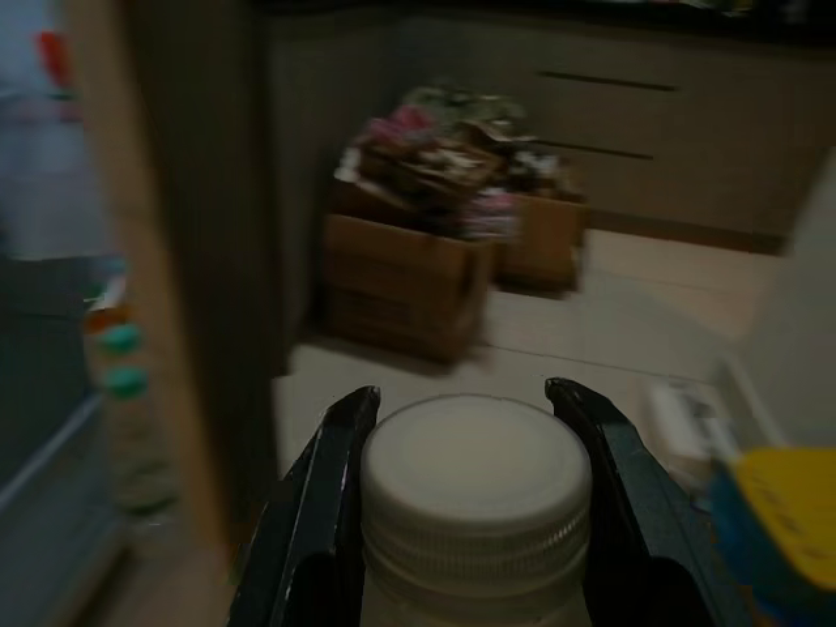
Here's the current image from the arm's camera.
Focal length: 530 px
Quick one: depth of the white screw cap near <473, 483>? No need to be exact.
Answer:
About 7 centimeters.
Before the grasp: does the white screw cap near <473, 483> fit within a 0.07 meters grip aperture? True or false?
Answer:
True
